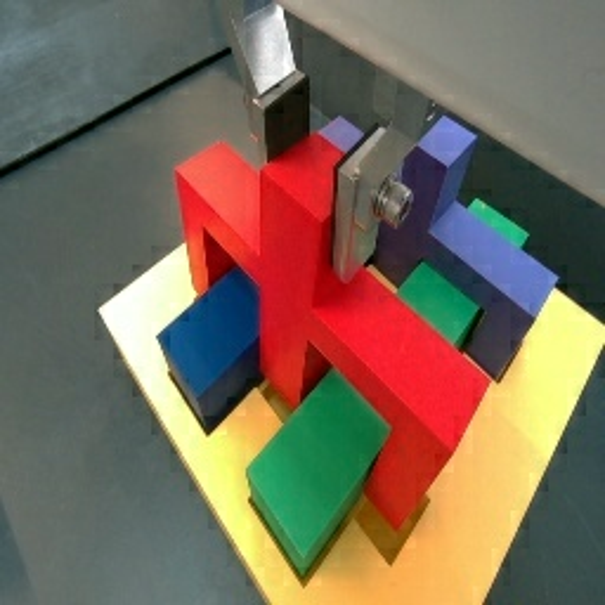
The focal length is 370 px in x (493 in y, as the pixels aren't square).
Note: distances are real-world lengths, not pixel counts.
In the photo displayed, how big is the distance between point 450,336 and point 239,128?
0.302m

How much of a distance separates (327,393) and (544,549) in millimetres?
166

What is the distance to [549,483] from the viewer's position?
240 mm

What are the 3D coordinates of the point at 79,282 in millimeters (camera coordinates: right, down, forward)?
(-181, -12, 306)

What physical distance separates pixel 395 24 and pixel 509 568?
24.3 centimetres

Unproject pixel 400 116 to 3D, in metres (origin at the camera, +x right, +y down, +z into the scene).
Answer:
(0.028, -0.038, 0.099)

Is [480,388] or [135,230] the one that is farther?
[135,230]

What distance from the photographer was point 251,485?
0.159 m

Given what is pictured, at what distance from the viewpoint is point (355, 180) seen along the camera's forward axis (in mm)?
105

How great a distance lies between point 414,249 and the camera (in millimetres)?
220

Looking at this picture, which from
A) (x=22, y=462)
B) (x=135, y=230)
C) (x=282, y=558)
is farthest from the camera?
(x=135, y=230)

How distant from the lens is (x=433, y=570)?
167mm

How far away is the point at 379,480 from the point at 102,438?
18.6 centimetres

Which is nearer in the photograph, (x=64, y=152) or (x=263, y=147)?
(x=263, y=147)

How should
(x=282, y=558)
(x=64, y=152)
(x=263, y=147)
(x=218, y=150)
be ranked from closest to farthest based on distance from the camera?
(x=263, y=147) → (x=282, y=558) → (x=218, y=150) → (x=64, y=152)

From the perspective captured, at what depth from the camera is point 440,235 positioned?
8.09 inches

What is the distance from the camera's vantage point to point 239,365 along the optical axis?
0.618 ft

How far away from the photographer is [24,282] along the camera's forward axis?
30.4cm

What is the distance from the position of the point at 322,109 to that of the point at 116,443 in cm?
32.8

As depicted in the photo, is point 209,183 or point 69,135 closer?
point 209,183

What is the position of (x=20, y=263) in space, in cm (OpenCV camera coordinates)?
(-23.7, -2.5, 31.4)

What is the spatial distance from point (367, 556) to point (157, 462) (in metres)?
0.143

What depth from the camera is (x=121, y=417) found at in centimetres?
25.4
